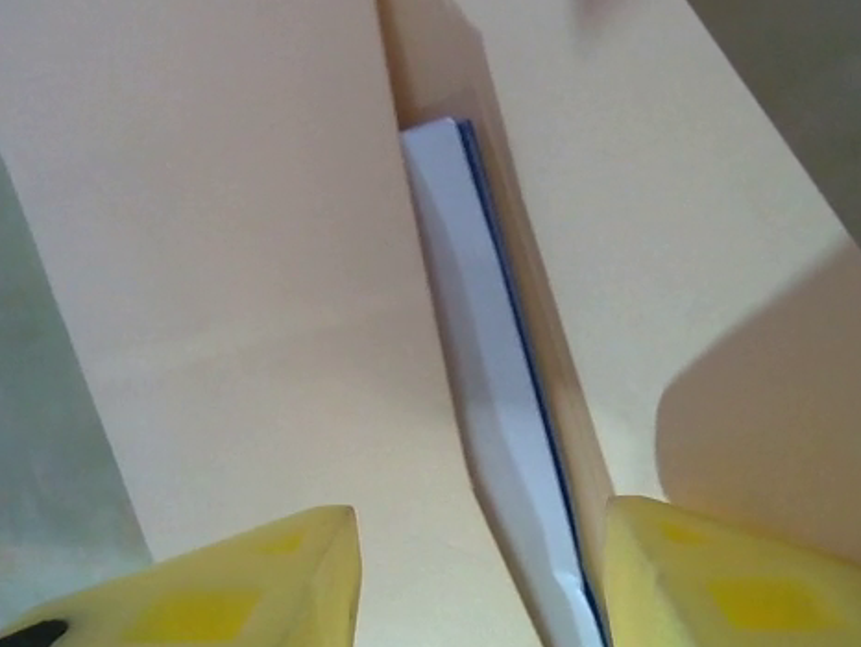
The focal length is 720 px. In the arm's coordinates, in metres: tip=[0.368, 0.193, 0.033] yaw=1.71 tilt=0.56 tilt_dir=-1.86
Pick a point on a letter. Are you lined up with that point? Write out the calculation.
Letter: at (492, 363)
Spot straight below the gripper: (542, 469)
Error right in the image ≈ -0.008 m
Error up in the image ≈ 0.015 m
Image right, in the arm's axes = (cos(yaw), sin(yaw)) = (cos(1.71), sin(1.71)) = (-0.139, 0.990)
Image up, in the arm's axes = (-sin(yaw), cos(yaw)) = (-0.990, -0.139)
Move = error right · image right + error up · image up = -0.008 · (-0.139, 0.990) + 0.015 · (-0.990, -0.139) = (-0.014, -0.010) m
Goal = tip + move = (0.368, 0.193) + (-0.014, -0.010) = (0.354, 0.183) m
Length of the move = √((-0.014)² + (-0.010)²) = 0.017 m
Lined up (within 0.02 m)? 0.017 < 0.02, so yes
